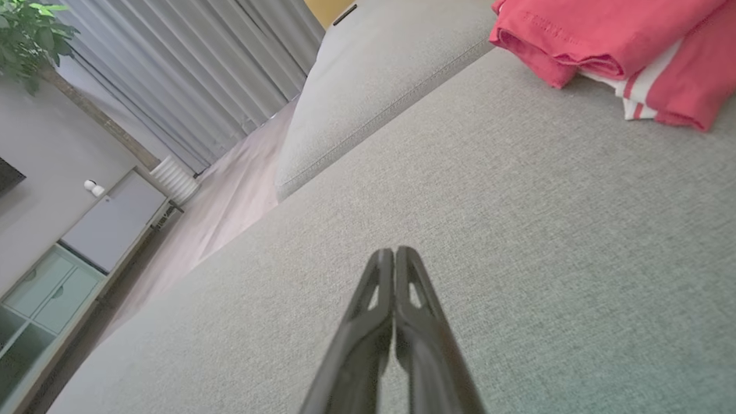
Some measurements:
Compare the low cabinet at (47, 284) with the point at (97, 164): which one is closer to the camera? Tell me briefly.
Answer:
That would be the low cabinet at (47, 284).
Compare the plant at (8, 34) with the garment at (639, 11): which one is closer to the camera? Tell me briefly.
Answer:
That would be the garment.
Compare the point at (471, 254) with the point at (498, 78): which one is closer to the camera? Tell me briefly.
Answer:
That would be the point at (471, 254).
Compare the point at (473, 142) with the point at (26, 72): which one is closer to the camera? Tell me briefly.
Answer:
That would be the point at (473, 142).
Compare the point at (446, 369) with the point at (234, 192): which one is closer to the camera? Tell me briefly.
Answer:
That would be the point at (446, 369).
Now find how far the garment at (639, 11) is from the point at (26, 72). Tell me briefly.
Answer:
Straight line: 3.938 meters.
